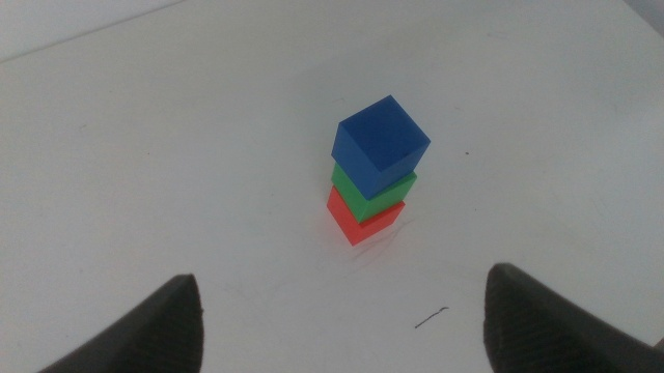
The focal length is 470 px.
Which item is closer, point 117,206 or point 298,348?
point 298,348

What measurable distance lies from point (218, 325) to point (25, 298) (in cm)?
17.2

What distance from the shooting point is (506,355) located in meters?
0.107

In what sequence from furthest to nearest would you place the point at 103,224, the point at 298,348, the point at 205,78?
1. the point at 205,78
2. the point at 103,224
3. the point at 298,348

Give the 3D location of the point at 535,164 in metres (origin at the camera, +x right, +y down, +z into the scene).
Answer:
(0.230, -0.025, 0.532)

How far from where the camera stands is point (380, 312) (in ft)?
1.448

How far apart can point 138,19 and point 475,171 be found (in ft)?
1.464

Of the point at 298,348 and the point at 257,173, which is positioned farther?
the point at 257,173

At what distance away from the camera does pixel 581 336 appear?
8.1cm

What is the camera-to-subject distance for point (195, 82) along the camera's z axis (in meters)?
0.555

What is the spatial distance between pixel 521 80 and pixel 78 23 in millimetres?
523

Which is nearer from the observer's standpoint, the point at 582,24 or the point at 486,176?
the point at 486,176

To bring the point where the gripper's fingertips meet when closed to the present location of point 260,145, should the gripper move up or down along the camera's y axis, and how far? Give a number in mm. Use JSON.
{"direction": "up", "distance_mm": 77}

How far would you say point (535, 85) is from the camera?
0.591 metres

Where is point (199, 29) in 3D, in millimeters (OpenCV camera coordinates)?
(-166, -198, 594)

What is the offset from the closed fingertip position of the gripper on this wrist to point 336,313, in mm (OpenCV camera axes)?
(1, 87, 318)

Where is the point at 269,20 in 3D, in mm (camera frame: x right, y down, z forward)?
(-82, -219, 618)

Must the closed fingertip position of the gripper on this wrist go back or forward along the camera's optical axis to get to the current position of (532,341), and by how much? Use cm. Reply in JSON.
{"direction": "back", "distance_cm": 2.5}

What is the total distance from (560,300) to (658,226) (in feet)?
1.680

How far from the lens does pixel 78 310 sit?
16.46 inches

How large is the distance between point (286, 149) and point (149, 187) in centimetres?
14.7

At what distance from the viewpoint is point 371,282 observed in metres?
0.454

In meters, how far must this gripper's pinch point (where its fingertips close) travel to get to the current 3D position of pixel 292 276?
0.338

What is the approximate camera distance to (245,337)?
42.0 cm

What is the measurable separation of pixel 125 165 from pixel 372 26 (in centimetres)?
35.9

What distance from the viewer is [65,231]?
451 mm

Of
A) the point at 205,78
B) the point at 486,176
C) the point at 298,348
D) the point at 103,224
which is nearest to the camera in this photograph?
the point at 298,348
